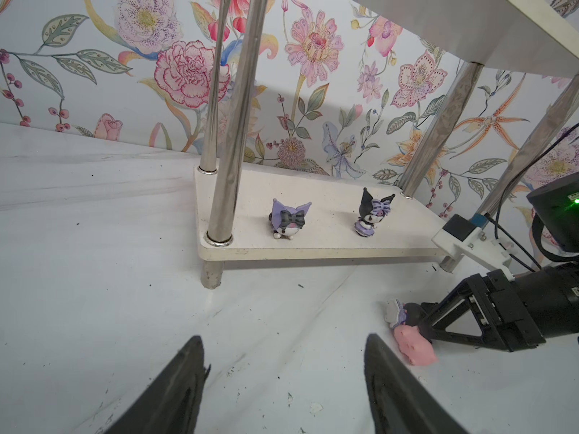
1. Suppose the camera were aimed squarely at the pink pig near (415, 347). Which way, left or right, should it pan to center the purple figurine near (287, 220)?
left
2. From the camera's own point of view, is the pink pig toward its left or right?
right
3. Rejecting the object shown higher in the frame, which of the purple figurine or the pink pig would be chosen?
the pink pig
